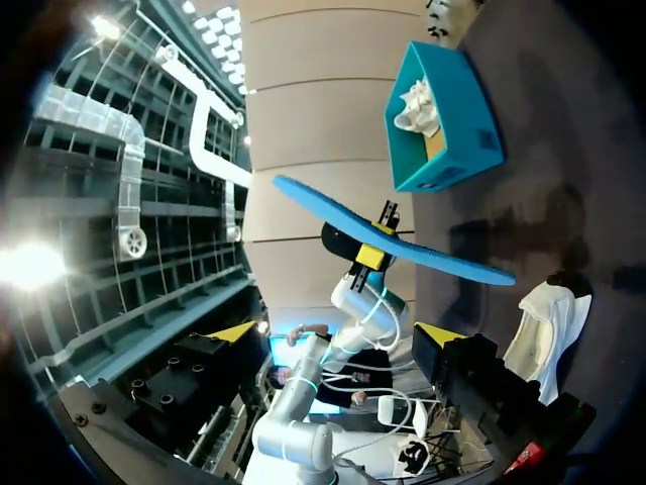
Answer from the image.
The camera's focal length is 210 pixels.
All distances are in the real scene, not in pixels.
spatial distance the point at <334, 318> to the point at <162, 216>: 4693 mm
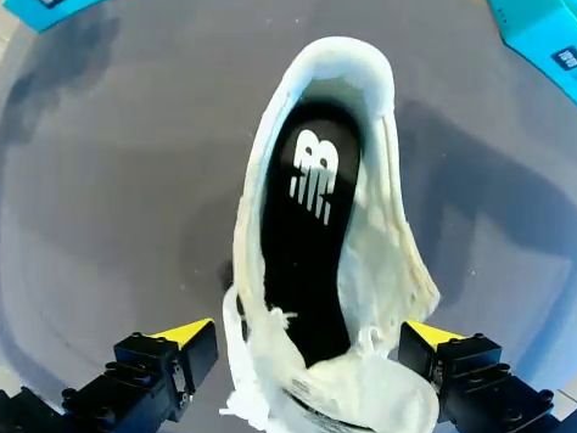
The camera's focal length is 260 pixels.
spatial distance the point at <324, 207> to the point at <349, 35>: 182 mm
